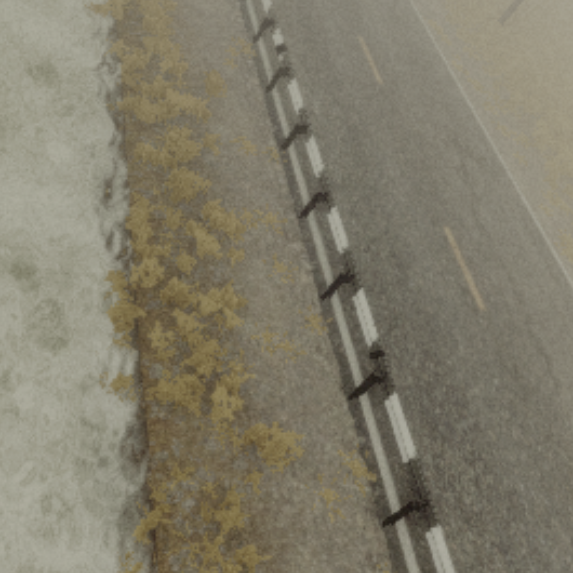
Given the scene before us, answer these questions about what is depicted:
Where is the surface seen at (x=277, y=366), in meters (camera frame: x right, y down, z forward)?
(-0.15, 1.25, 12.10)

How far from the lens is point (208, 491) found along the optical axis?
1034 cm

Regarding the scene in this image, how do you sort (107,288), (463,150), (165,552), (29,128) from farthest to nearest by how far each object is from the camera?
(463,150)
(29,128)
(107,288)
(165,552)

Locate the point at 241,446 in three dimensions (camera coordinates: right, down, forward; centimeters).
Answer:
(-68, 229, 1097)

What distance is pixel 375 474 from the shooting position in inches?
455

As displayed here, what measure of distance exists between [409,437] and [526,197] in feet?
34.2

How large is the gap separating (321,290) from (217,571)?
542 cm

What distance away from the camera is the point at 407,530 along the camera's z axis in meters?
11.3

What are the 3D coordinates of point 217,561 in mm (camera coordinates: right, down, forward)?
(-908, 3471, 9863)

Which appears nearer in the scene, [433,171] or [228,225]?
[228,225]

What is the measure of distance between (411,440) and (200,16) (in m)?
11.9

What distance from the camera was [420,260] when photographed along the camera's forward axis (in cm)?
1506

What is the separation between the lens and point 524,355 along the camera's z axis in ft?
48.5

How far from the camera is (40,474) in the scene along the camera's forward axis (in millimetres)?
9994

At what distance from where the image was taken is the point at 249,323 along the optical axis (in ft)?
40.5

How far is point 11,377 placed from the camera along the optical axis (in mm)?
10511

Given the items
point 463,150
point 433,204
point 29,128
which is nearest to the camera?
point 29,128

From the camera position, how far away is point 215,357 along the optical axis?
38.1 ft

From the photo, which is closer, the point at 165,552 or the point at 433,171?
the point at 165,552

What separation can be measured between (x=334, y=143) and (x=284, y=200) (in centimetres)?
256

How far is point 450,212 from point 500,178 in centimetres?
323

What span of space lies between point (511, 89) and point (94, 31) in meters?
14.6

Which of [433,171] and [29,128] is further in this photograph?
[433,171]
